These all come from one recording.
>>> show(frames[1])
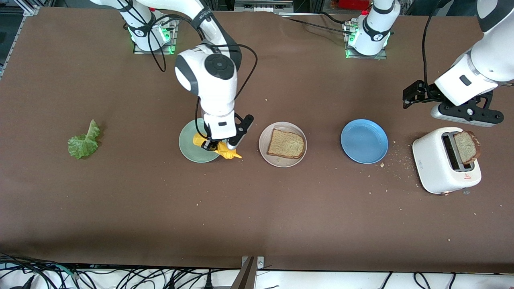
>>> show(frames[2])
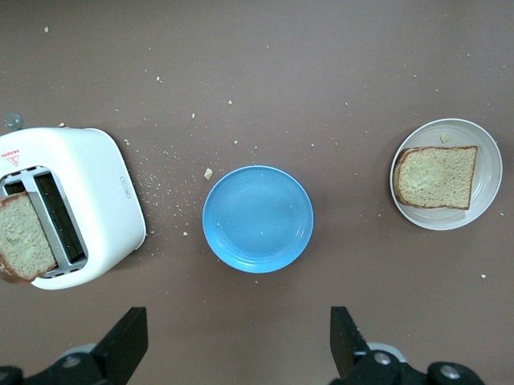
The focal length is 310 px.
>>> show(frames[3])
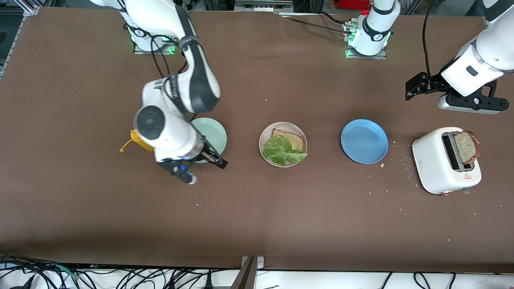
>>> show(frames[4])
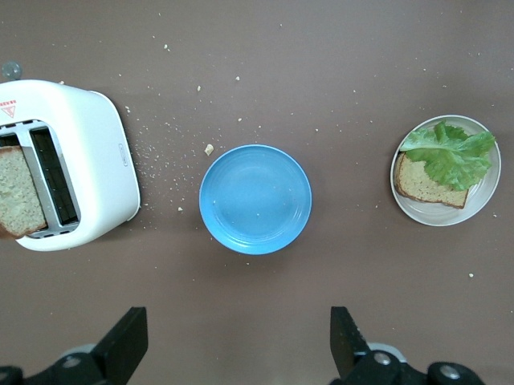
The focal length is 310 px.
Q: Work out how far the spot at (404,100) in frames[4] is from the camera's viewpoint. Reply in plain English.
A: 543 millimetres or so.
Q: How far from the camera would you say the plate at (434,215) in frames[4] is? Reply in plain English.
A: 568 millimetres, roughly.
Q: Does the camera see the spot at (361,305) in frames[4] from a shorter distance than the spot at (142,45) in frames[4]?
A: no
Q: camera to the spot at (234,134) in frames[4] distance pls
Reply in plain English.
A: Approximately 548 millimetres.
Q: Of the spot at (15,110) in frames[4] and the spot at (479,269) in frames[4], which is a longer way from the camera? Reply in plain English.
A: The farther one is the spot at (479,269) in frames[4].
